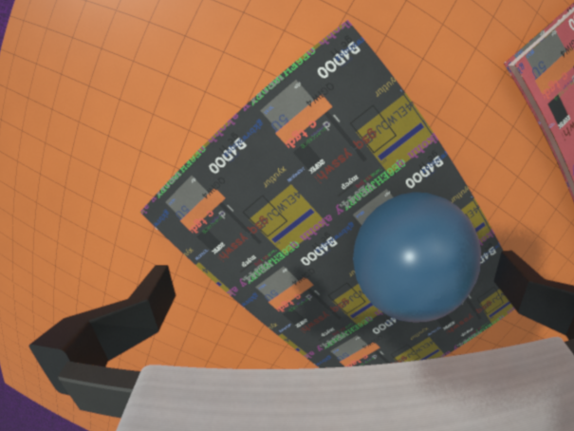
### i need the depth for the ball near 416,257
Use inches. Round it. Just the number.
4

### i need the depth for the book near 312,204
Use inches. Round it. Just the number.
6

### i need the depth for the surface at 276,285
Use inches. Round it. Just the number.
7

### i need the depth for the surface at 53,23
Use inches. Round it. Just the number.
6

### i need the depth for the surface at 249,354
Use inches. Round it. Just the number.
9

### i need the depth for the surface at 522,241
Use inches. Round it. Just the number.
7

